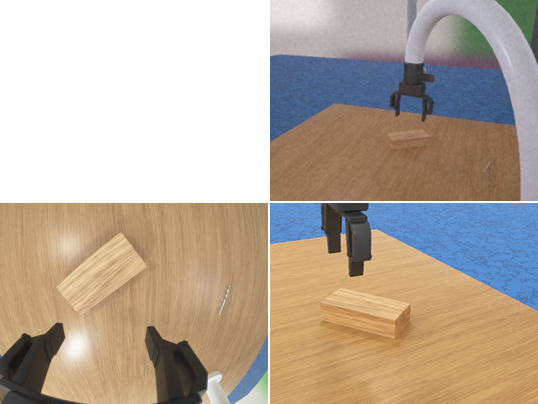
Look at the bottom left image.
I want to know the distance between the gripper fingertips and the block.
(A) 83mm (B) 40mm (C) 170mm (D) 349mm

(A) 83mm

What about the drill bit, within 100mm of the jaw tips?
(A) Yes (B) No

(B) No

